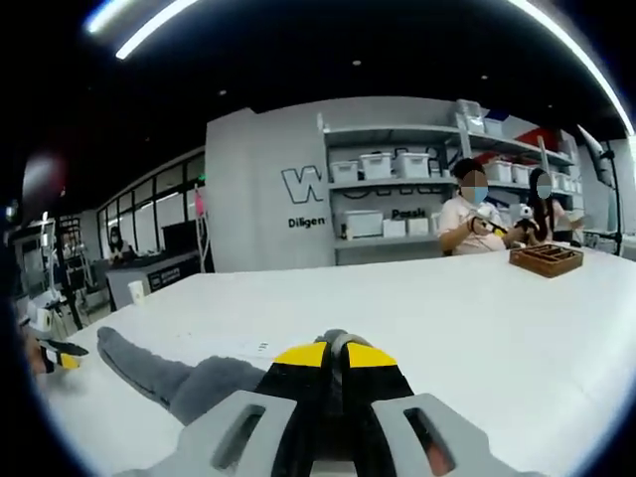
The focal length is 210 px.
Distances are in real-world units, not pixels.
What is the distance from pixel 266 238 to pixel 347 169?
1372 mm

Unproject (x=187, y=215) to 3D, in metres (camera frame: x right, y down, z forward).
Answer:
(-2.673, -0.611, 3.261)

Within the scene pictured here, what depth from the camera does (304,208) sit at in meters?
2.610

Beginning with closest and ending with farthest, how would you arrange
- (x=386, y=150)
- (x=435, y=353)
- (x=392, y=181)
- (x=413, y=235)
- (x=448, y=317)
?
1. (x=435, y=353)
2. (x=448, y=317)
3. (x=392, y=181)
4. (x=413, y=235)
5. (x=386, y=150)

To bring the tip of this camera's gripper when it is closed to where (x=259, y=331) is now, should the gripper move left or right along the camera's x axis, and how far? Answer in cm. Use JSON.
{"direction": "left", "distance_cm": 16.8}

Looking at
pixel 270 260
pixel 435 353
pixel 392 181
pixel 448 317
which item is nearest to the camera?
pixel 435 353

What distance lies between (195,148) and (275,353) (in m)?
3.944

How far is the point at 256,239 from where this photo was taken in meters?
2.602

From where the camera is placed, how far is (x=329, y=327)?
1.397 feet

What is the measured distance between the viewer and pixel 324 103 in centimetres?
235.0

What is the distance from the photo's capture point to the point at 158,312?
50.5 cm

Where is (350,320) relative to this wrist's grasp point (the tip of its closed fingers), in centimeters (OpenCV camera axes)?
(3.4, 10.7, 32.2)

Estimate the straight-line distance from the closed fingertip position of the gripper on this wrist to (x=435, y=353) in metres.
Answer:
0.256

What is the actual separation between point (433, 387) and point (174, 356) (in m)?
0.465

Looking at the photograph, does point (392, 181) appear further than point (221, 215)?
No

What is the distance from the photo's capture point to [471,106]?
1.622 metres

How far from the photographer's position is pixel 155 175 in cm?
313.8

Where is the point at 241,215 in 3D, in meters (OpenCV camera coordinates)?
(-1.134, -0.420, 2.529)

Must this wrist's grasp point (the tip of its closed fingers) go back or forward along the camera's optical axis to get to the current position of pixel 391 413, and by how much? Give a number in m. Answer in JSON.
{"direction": "back", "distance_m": 0.073}

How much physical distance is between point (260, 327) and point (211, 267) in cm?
264.3

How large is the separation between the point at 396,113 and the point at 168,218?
173.03 inches

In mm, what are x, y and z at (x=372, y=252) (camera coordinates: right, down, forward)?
(509, 63, 2519)

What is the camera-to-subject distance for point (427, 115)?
2236 mm

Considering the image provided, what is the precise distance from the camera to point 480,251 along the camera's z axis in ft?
3.176

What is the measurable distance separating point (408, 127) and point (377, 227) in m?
1.117

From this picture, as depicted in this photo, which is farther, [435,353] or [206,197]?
[206,197]

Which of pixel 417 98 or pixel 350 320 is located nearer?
pixel 350 320
